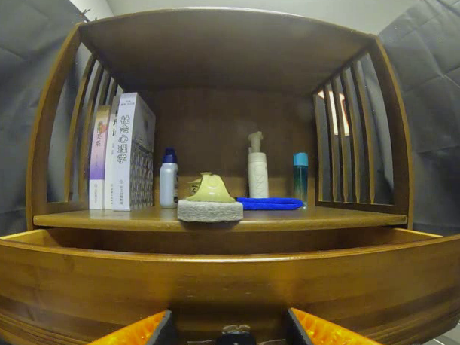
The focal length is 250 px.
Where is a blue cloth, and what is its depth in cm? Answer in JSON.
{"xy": [255, 204], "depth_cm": 45.0}
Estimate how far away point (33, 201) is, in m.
0.254
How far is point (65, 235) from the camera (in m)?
0.285
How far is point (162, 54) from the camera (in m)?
0.401
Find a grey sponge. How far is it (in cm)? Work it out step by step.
Pixel: (195, 212)
Endpoints: (177, 210), (242, 213)
Span in pixels = sqrt((242 - 177)^2 + (213 - 210)^2) = 65 px
Real span: about 7.0 cm
Depth = focal length * real span / span in pixels = 250 * 7.0 / 65 = 26.9 cm
